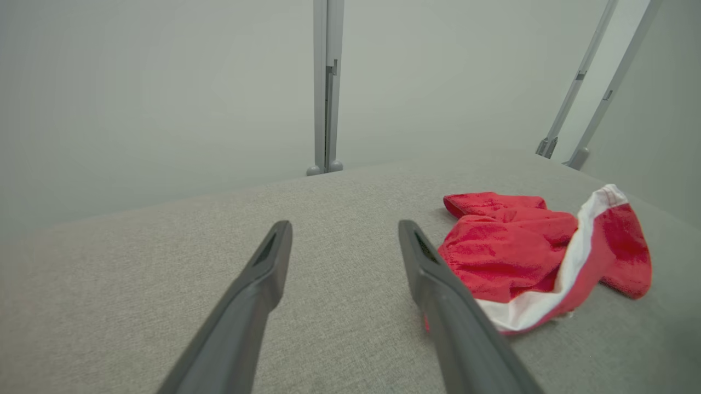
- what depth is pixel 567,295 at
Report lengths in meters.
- 0.197m.
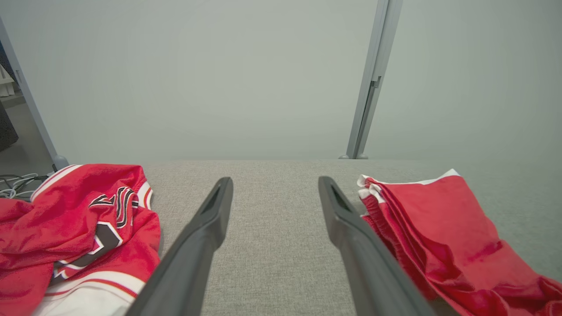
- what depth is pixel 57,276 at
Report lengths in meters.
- 0.180m.
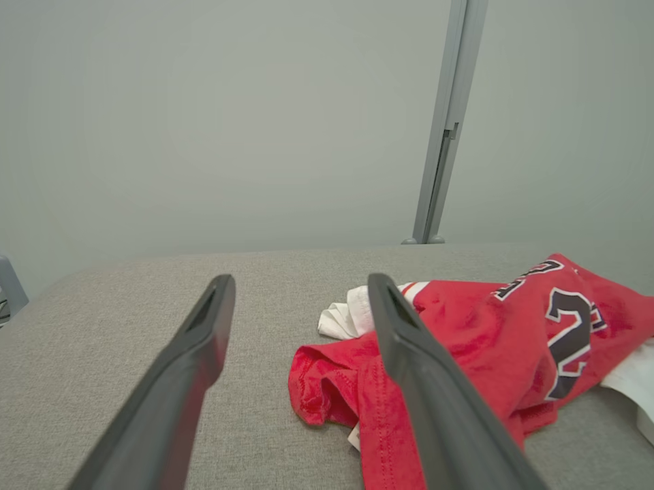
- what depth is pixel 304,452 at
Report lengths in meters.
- 0.211m.
